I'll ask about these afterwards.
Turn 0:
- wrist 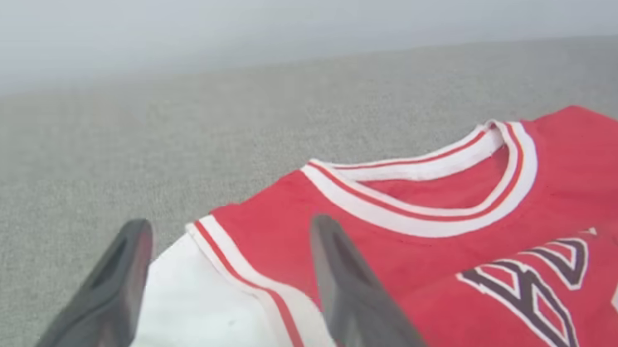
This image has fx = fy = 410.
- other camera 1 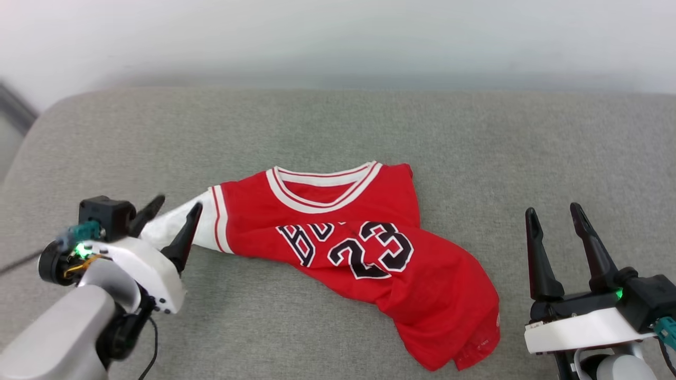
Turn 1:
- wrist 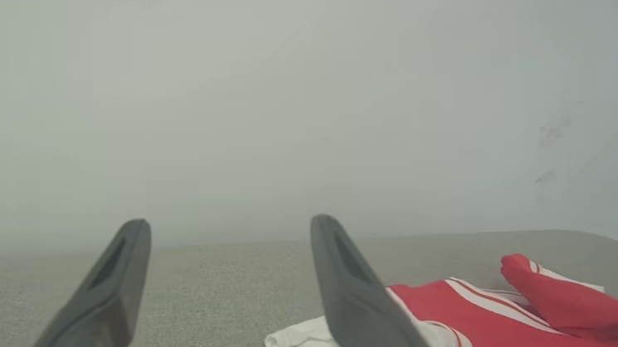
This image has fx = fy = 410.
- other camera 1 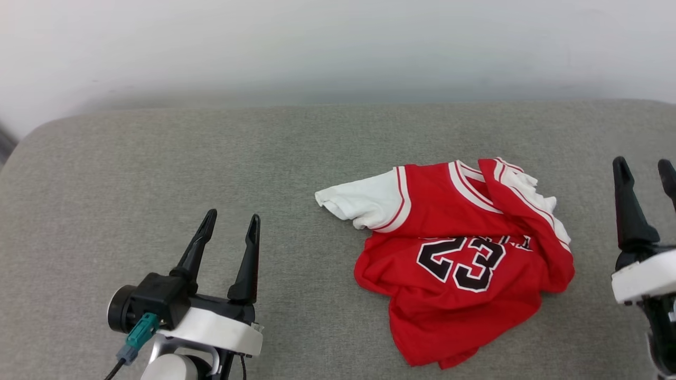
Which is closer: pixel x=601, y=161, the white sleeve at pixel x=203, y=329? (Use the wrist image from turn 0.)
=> The white sleeve at pixel x=203, y=329.
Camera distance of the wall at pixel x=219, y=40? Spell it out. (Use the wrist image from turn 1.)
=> Twenty-one inches.
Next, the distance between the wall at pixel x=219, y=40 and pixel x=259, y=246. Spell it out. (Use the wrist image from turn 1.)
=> Eleven inches.
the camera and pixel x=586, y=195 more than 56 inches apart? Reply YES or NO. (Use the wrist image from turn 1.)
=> NO.
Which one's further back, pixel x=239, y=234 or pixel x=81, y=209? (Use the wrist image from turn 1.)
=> Pixel x=239, y=234.
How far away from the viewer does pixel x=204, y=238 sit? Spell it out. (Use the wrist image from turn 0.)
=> Eight inches.
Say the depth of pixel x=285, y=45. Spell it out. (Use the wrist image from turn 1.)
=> Twenty-two inches.
